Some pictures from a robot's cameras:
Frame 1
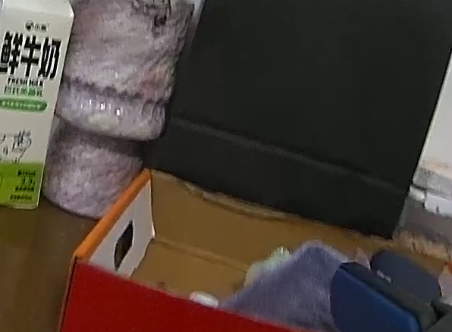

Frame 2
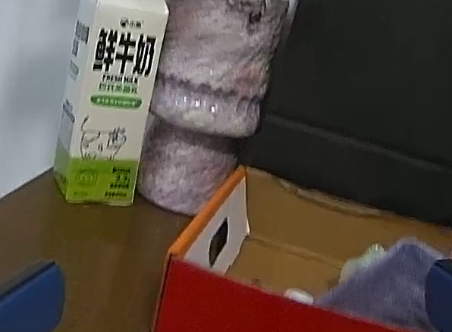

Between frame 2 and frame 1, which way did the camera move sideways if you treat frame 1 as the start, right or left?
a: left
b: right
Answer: a
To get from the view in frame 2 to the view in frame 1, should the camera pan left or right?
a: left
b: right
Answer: b
